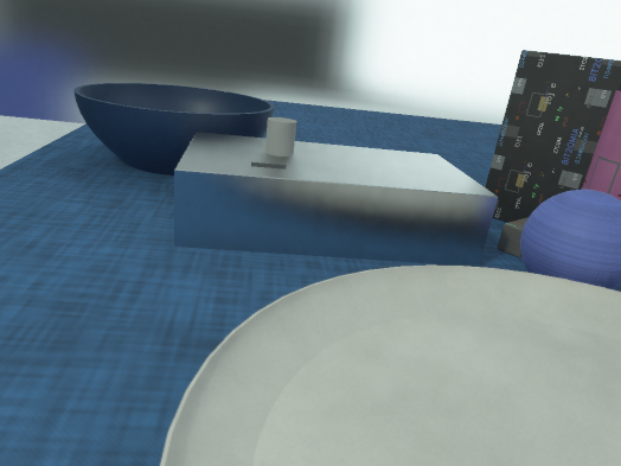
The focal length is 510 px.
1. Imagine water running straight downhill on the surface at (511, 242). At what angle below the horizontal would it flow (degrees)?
About 90 deg.
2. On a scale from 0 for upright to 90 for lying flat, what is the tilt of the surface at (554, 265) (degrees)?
About 13 deg.
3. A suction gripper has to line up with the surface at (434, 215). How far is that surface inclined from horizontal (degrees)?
About 90 deg.
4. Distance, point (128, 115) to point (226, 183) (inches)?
About 5.3 in.
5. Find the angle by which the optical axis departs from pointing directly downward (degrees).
About 69 deg.
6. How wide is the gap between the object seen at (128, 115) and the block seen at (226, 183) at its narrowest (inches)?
About 0.3 in.
